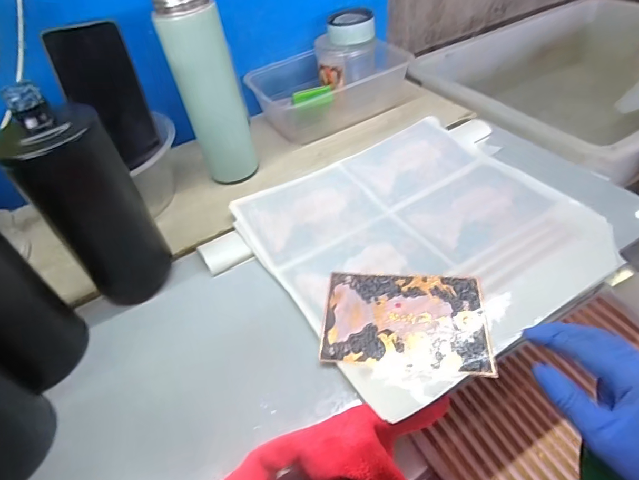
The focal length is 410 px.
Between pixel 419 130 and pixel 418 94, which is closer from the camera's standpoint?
pixel 419 130

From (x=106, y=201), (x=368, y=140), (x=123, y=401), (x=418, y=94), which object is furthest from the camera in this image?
(x=418, y=94)

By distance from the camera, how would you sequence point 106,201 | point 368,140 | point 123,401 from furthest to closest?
1. point 368,140
2. point 123,401
3. point 106,201

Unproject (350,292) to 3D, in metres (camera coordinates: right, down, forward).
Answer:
(0.029, 0.048, 0.380)

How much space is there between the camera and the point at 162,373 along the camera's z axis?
0.42m

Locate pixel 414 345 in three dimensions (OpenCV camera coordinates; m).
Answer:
(0.077, 0.086, 0.337)

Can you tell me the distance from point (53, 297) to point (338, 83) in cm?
43.5

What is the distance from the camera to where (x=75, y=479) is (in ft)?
1.17

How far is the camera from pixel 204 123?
459 millimetres

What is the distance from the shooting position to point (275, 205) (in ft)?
1.51

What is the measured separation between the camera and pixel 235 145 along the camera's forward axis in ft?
1.57

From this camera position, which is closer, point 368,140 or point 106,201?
point 106,201

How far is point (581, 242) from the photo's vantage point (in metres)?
0.39

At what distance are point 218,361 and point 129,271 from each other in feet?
0.46

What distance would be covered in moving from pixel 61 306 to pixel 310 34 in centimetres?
49.0

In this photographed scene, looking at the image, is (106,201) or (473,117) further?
(473,117)

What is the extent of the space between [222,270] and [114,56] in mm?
253

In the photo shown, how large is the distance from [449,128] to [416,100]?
81 mm

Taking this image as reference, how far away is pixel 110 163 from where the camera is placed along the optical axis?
1.116 ft

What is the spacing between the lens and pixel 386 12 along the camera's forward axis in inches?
25.68

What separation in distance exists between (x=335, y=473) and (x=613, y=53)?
918 millimetres

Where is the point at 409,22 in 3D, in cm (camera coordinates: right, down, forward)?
(15.2, -36.8, 69.7)

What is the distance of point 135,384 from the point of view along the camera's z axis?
405 millimetres
